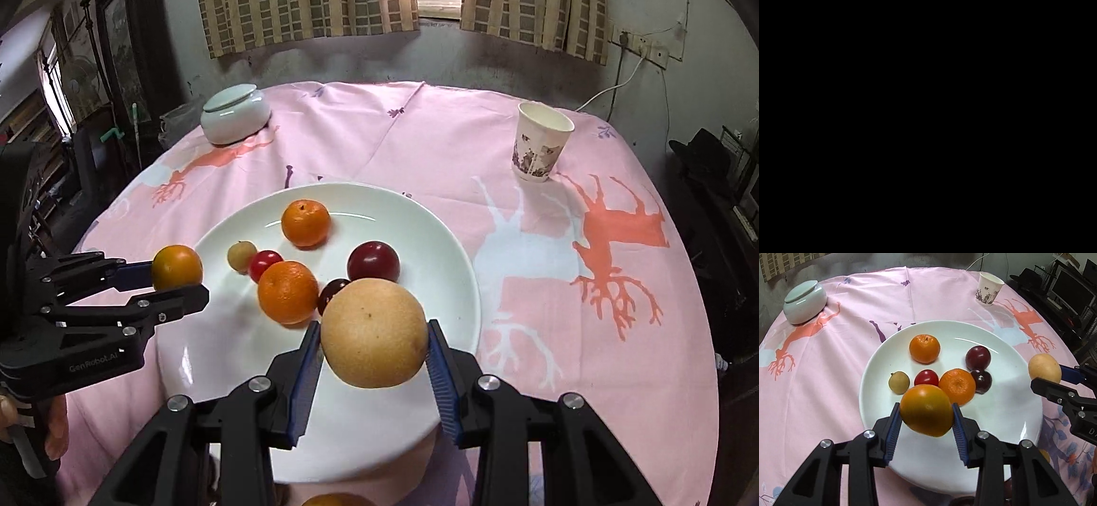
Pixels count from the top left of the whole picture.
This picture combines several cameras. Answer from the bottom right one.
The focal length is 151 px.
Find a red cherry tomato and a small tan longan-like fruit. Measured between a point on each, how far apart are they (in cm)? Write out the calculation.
Red cherry tomato: pixel (926, 377), depth ≈ 18.3 cm
Small tan longan-like fruit: pixel (898, 382), depth ≈ 18.2 cm
Offset in the image plane ≈ 3.4 cm
Depth offset = 18.3 - 18.2 = 0.1 cm
Distance = √(offset in the image plane² + depth offset²) = √(3.4² + 0.1²) = 3.4 cm
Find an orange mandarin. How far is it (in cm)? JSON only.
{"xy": [957, 386], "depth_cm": 16.9}
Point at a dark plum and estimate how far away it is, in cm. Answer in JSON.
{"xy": [982, 381], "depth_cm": 19.1}
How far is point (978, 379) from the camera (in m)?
0.192
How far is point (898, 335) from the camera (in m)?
0.222
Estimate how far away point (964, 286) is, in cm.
42.1
